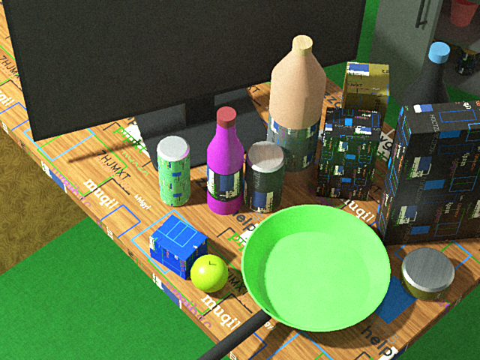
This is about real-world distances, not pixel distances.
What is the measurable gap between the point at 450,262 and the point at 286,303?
277mm

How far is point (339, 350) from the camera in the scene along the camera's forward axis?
4.977ft

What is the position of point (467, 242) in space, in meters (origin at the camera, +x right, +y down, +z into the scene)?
(0.387, 0.106, 1.647)

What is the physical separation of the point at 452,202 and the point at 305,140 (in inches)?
10.24

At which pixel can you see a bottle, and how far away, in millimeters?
[297,109], 1548 millimeters

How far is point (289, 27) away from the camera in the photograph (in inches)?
65.09

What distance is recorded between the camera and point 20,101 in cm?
181.3

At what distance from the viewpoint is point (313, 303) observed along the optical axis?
156.3cm

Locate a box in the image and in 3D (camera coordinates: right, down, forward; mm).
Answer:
[178,246], at (-100, 107, 1558)

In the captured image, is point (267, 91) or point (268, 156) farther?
point (267, 91)

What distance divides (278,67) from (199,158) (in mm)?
273

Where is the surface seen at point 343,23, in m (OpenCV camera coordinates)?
(0.181, -0.274, 1.695)

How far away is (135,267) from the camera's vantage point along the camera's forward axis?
106.43 inches

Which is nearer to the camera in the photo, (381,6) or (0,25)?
(0,25)

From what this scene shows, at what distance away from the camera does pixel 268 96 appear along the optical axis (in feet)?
6.03

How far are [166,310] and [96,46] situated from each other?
1234mm

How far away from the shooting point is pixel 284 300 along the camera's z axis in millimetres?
1565

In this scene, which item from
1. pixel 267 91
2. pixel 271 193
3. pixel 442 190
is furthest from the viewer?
pixel 267 91

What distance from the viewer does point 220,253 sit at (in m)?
1.62
